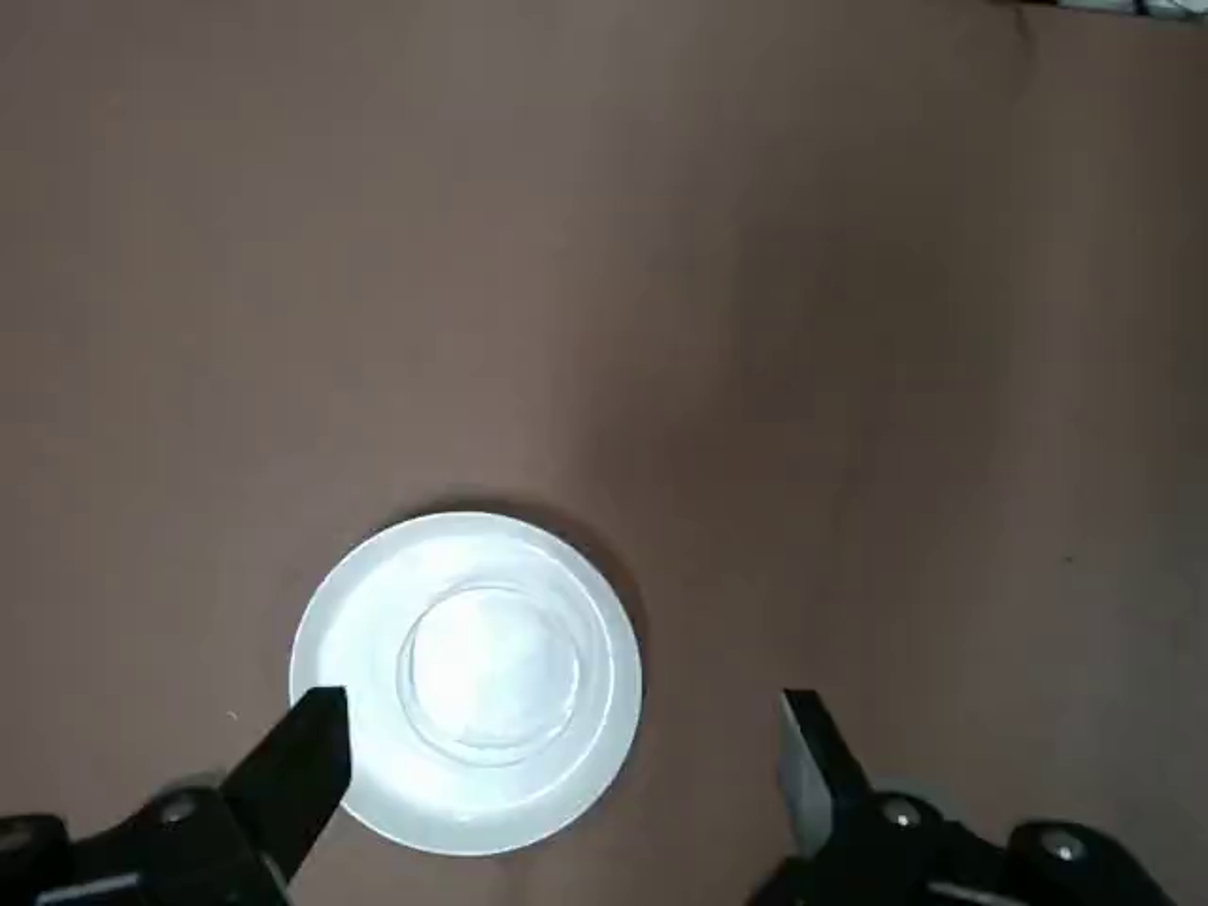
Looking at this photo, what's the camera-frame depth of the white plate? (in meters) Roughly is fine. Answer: 0.39 meters
